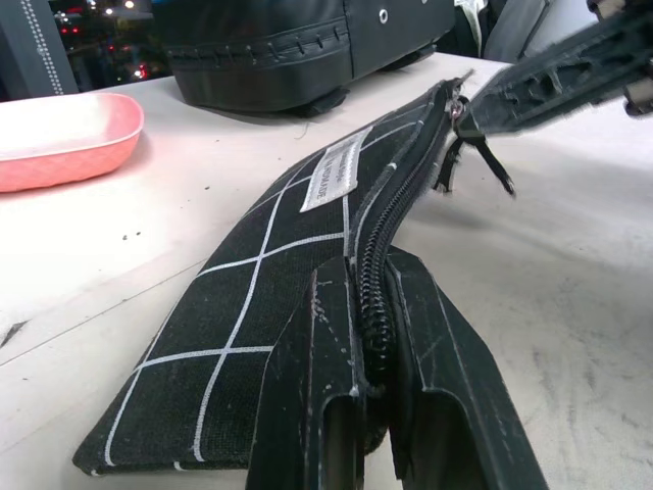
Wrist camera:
Q1. Given the spot at pixel (236, 128) and the spot at pixel (433, 62), return the one closer to the camera. Answer in JSON.
A1. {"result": "spot at pixel (236, 128)"}

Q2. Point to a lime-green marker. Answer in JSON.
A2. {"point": null}

Q3. Point to the white label. Answer in JSON.
A3. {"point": [336, 172]}

